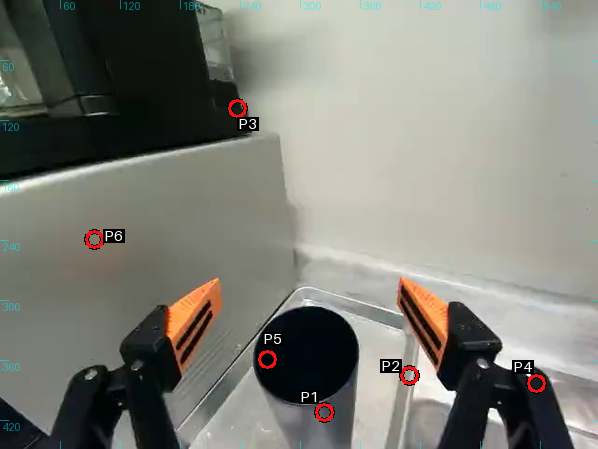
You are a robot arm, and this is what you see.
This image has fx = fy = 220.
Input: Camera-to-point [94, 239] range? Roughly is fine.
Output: 0.17 m
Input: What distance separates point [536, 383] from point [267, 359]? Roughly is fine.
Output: 0.18 m
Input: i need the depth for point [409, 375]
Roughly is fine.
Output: 0.30 m
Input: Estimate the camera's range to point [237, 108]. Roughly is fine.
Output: 0.31 m
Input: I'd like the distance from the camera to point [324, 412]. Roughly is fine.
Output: 0.16 m
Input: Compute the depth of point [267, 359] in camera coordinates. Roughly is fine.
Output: 0.20 m
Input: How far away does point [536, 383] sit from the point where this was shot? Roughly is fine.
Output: 0.09 m
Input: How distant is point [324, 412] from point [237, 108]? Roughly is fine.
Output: 0.35 m
